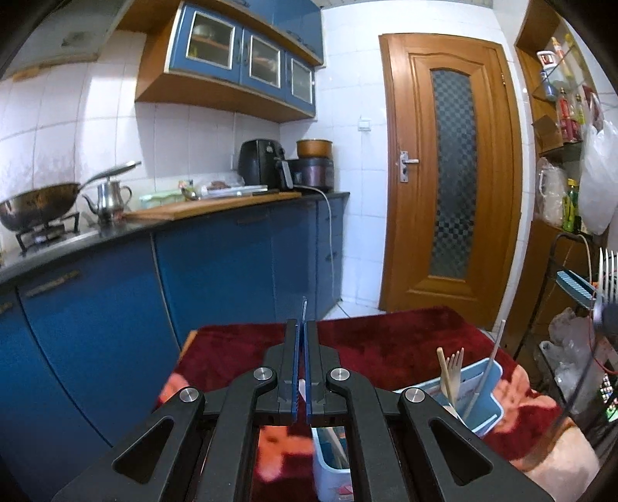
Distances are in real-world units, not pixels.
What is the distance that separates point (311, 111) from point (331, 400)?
1666 mm

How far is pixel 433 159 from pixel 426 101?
0.36m

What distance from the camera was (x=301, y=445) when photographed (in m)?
0.21

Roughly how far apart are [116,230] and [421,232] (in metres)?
1.41

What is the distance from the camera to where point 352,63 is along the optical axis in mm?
1148

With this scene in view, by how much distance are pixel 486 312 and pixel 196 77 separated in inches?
78.45

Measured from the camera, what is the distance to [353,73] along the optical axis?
1.18 m

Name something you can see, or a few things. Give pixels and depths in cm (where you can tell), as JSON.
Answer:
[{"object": "metal fork", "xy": [304, 309]}, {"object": "red flowered blanket", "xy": [386, 347], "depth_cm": 37.0}, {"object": "light blue utensil bin", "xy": [484, 392], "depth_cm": 17.4}, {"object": "wooden door", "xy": [452, 173], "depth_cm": 109.2}, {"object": "wire rack", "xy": [579, 290]}]

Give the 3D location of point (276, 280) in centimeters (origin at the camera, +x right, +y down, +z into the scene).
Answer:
(-11.5, 6.7, 100.0)

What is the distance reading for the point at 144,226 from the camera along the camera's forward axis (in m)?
0.46

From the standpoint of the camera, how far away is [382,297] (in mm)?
1549

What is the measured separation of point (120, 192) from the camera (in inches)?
28.32

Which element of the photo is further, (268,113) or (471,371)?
(268,113)

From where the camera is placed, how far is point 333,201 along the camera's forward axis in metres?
1.36

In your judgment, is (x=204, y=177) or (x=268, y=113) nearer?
(x=204, y=177)

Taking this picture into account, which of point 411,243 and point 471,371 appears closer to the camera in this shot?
point 471,371

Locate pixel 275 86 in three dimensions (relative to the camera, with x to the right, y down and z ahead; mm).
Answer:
(-152, -941, 1000)

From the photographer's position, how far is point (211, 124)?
107.2 centimetres
